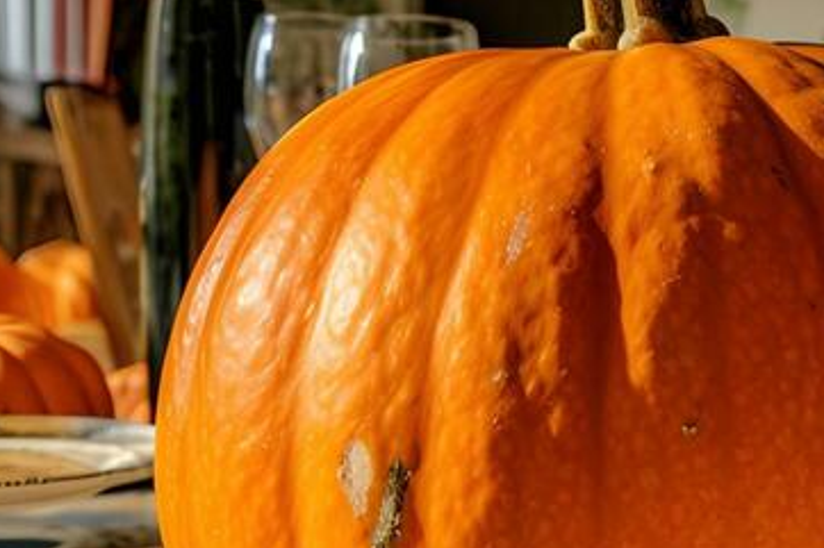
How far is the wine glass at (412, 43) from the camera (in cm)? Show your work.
Edges: (337, 71), (474, 27)
Physical size ~ 8.9 cm
Size in the image = sqrt((474 - 337)**2 + (71 - 27)**2) = 144 px
Focal length ~ 1580 px
Distance = focal length * physical size / size in the image = 1580 * 8.9 / 144 = 97.7 cm
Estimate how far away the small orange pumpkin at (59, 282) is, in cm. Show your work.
Edges: (51, 242), (73, 333)
Physical size ~ 12.6 cm
Size in the image = sqrt((73 - 51)**2 + (333 - 242)**2) = 94 px
Distance = focal length * physical size / size in the image = 1580 * 12.6 / 94 = 211.8 cm
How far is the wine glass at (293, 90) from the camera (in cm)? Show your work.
Edges: (282, 10), (259, 158)
Physical size ~ 10.5 cm
Size in the image = sqrt((282 - 259)**2 + (158 - 10)**2) = 150 px
Distance = focal length * physical size / size in the image = 1580 * 10.5 / 150 = 110.6 cm
